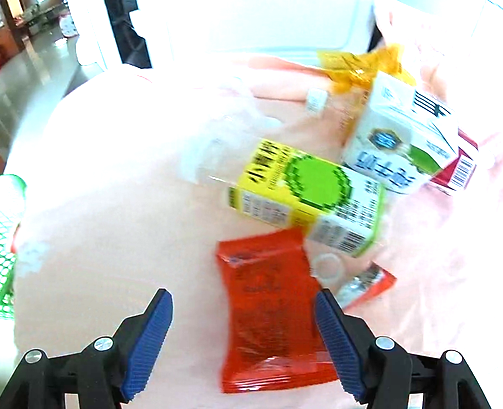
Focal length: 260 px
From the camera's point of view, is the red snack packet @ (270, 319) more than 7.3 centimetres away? Yes.
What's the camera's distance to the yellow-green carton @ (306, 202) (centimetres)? 16.4 centimetres.
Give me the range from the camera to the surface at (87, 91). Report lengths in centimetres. 29.9 centimetres.
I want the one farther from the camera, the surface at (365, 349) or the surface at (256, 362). The surface at (256, 362).
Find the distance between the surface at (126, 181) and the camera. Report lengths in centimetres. 21.6 centimetres.
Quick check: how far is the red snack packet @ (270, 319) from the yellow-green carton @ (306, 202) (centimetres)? 7.7 centimetres.
